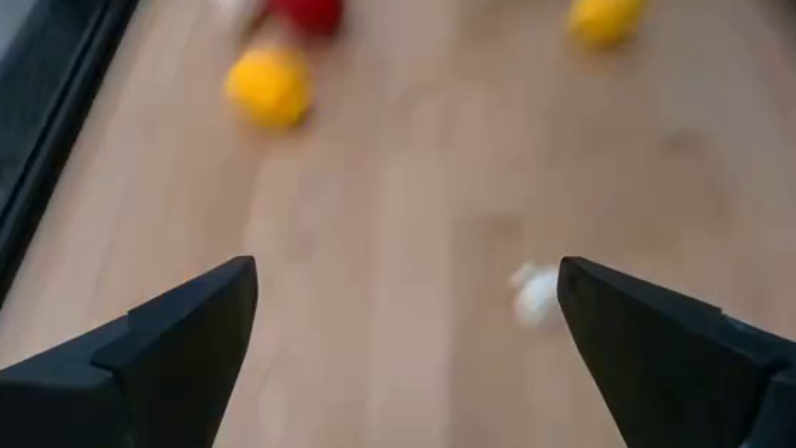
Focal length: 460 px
Assess: does a 200mm forward motion of the gripper take the fingertips past the yellow lemon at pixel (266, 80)? -> Nope
Answer left or right: which side of the yellow lemon is the hand on in the photo? -> Right
